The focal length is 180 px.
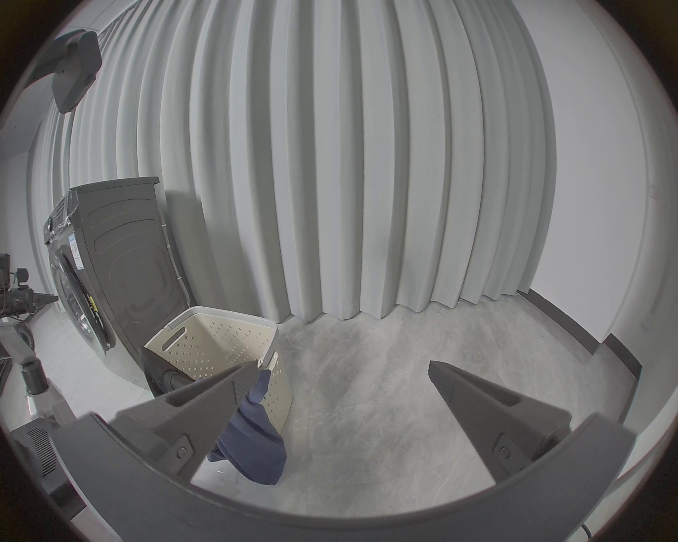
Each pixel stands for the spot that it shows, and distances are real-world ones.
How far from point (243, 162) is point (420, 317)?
1161 millimetres

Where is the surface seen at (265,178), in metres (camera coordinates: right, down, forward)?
(-0.310, -0.386, 0.688)

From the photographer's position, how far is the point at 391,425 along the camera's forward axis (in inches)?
18.82

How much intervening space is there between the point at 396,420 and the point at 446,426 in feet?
0.574

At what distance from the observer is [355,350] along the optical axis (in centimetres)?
79.8

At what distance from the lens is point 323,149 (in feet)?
2.198

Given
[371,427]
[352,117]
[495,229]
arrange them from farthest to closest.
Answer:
[495,229]
[352,117]
[371,427]

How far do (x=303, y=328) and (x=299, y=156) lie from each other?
32.08 inches

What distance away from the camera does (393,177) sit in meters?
0.676

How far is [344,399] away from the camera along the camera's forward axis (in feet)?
1.901

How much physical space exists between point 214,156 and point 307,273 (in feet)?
2.250

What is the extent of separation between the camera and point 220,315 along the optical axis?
0.526 m

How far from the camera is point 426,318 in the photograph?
0.974m

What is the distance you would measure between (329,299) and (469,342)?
29.78 inches

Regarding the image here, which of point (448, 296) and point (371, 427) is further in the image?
point (448, 296)

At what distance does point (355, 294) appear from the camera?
929 millimetres

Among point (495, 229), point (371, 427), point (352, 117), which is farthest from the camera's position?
point (495, 229)

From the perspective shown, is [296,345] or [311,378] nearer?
[311,378]

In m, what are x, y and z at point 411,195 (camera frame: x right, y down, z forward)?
(0.335, -0.350, 0.790)

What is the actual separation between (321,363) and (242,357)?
32.5 centimetres

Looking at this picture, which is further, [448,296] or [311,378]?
[448,296]

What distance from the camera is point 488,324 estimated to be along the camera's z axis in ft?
2.820

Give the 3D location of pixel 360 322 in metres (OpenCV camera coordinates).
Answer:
(0.112, 0.281, 0.980)
